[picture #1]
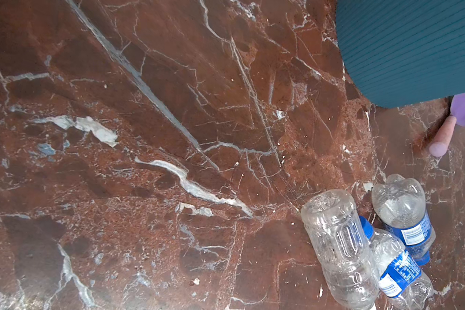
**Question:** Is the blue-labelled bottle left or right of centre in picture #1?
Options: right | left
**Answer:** right

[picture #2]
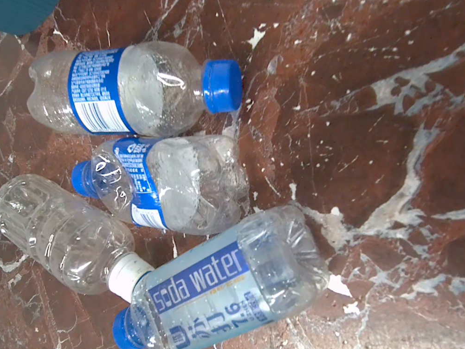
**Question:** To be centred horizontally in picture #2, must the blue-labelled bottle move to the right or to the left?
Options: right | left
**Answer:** right

